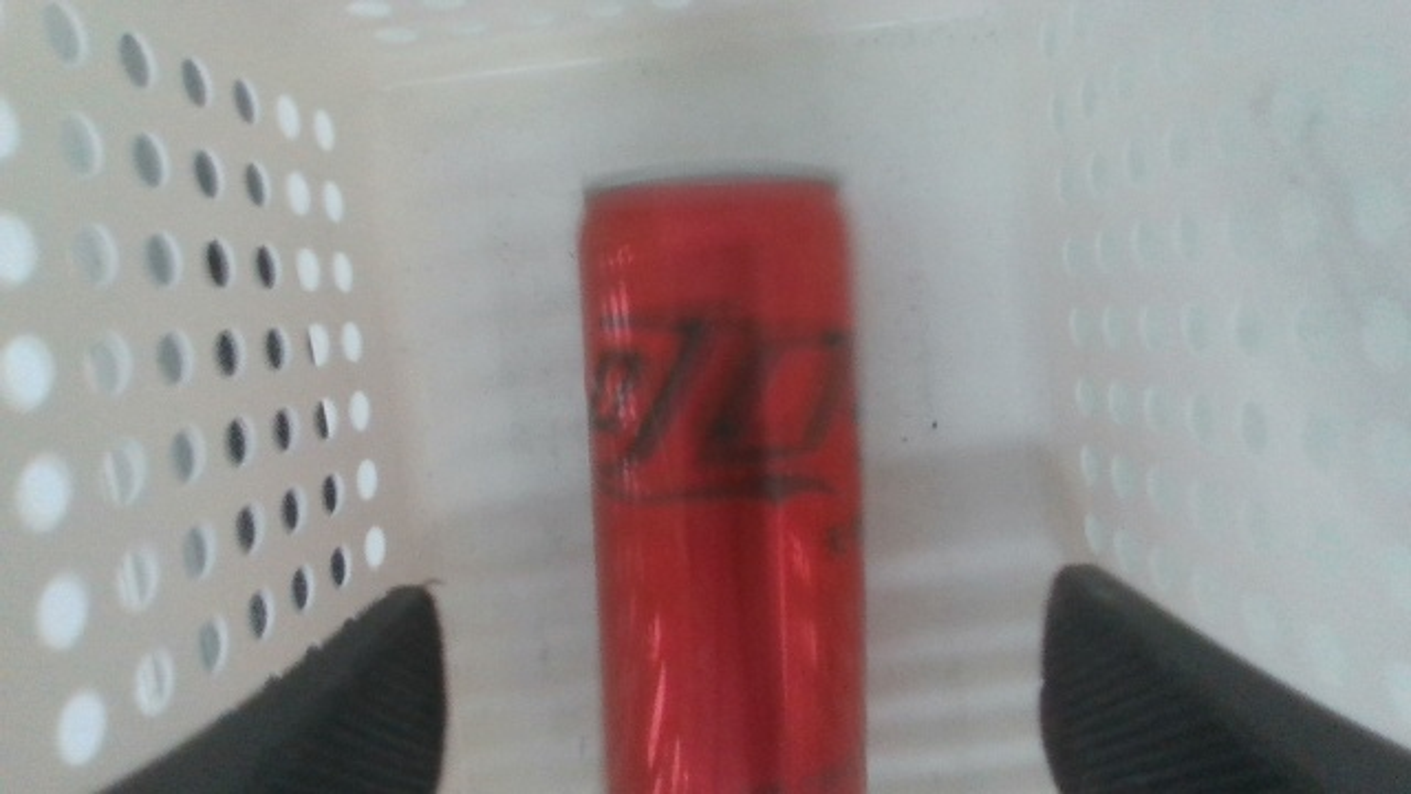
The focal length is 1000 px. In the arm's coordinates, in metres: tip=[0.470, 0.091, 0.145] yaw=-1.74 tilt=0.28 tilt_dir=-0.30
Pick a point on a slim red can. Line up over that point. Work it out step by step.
Slim red can: pixel (717, 486)
Where the gripper would land: (718, 537)
Gap right in the picture ≈ 0.000 m
Gap up in the picture ≈ 0.009 m
Picture right, in the arm's axes = (cos(yaw), sin(yaw)) = (cos(-1.74), sin(-1.74)) = (-0.168, -0.986)
Picture up, in the arm's axes = (-sin(yaw), cos(yaw)) = (0.986, -0.168)
Move = gap right × picture right + gap up × picture up = 0.000 × (-0.168, -0.986) + 0.009 × (0.986, -0.168) = (0.009, -0.002) m
New position = tip + move = (0.470, 0.091) + (0.009, -0.002) = (0.479, 0.089) m
Distance to move = √(0.009² + (-0.002)²) = 0.009 m
Lined up before the move (within 0.02 m)? 0.009 < 0.02, so yes
